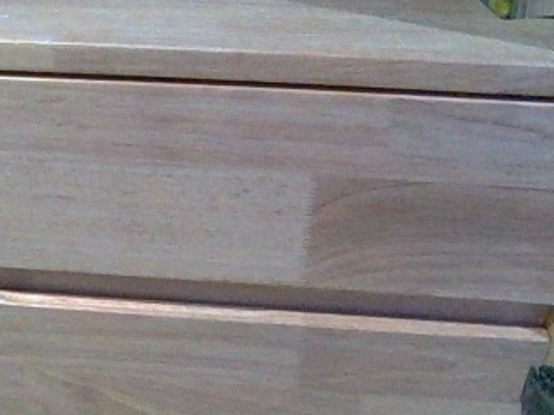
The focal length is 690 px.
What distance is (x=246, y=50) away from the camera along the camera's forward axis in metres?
0.366

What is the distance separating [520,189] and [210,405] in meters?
0.253

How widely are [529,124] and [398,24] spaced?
100 mm

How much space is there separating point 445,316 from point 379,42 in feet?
0.605

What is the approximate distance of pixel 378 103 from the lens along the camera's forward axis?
0.378 metres

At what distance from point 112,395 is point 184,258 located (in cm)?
13.6

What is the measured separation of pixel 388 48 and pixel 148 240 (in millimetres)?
178

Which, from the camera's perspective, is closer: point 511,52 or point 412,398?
point 511,52

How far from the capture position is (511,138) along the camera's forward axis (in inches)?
15.34

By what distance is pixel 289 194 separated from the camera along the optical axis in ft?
1.323

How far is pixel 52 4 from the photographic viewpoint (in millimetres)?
434

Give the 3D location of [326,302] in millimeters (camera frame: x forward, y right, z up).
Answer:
(453, 32, -62)

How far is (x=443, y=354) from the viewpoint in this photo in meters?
0.465

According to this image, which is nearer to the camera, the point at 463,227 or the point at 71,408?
the point at 463,227

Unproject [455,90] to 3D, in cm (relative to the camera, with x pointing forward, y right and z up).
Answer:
(37.8, 9.2, 6.1)

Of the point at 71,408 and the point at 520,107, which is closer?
the point at 520,107

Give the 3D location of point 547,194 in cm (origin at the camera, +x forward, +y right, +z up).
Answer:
(40.7, 15.1, 0.7)

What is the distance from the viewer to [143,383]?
1.568 ft

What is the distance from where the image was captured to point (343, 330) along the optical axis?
45.4 centimetres

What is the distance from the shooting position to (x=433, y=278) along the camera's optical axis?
43.6 centimetres

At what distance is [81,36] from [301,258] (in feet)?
0.601
